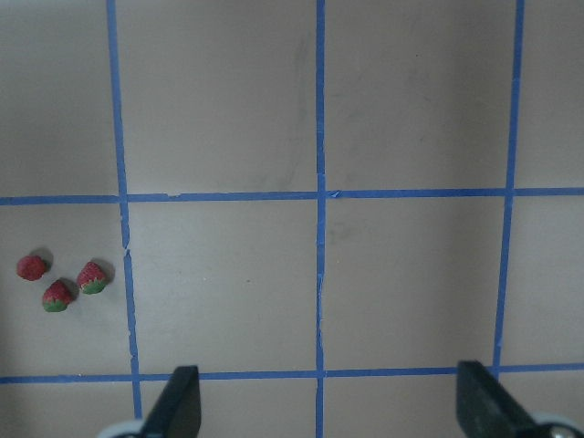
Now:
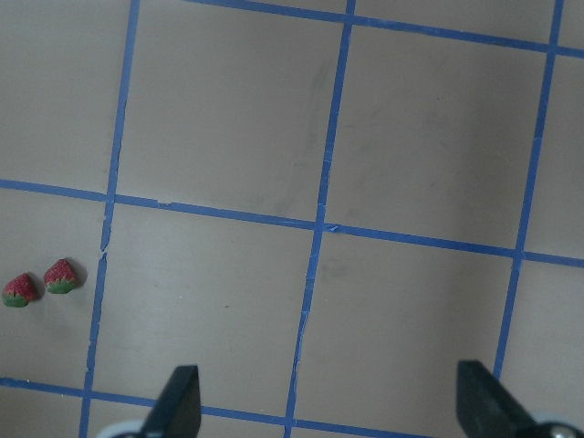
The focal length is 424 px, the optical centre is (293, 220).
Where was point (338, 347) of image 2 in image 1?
[353, 305]
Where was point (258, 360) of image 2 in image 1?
[285, 321]
